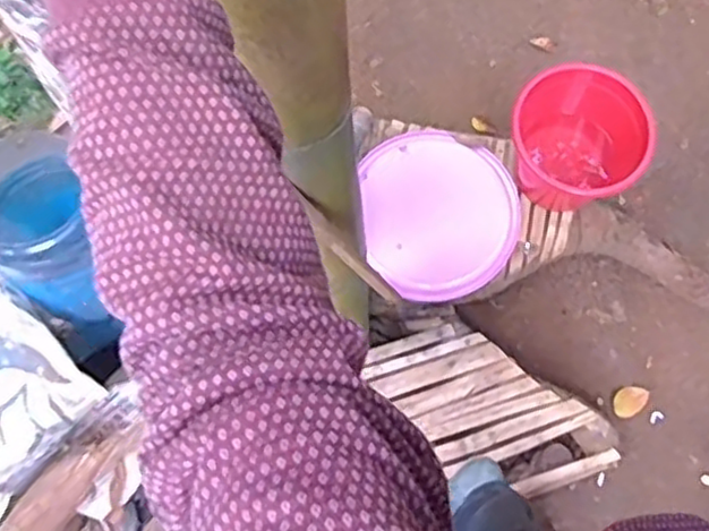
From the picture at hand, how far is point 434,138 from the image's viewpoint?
69.15 inches

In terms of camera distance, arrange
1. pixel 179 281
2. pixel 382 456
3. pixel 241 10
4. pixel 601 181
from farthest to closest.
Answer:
pixel 601 181, pixel 241 10, pixel 179 281, pixel 382 456

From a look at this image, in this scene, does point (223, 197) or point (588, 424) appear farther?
point (588, 424)

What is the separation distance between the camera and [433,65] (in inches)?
86.80

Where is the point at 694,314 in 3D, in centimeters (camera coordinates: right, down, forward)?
(84.9, 12.3, 188.1)

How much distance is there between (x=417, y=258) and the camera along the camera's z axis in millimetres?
1705

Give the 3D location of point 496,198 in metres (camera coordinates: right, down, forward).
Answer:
(0.324, -0.152, 1.734)

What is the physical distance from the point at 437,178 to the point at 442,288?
0.250 m

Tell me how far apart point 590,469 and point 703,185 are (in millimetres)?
814

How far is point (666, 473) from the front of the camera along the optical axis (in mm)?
1819

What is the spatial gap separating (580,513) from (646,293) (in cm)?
54.7

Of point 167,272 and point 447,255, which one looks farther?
point 447,255

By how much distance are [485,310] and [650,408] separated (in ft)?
1.525

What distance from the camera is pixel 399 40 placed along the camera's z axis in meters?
2.229

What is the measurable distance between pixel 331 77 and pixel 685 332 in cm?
153.5

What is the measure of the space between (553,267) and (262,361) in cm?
173.7

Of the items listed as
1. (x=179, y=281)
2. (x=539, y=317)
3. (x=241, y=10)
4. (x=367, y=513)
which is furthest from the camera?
(x=539, y=317)

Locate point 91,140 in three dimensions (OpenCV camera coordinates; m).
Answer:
(-0.099, -0.048, 0.300)

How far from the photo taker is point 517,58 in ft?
7.029

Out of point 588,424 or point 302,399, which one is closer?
point 302,399

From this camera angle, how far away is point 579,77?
1.527 m

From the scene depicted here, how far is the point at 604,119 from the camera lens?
1606 millimetres

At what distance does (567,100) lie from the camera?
5.178 feet
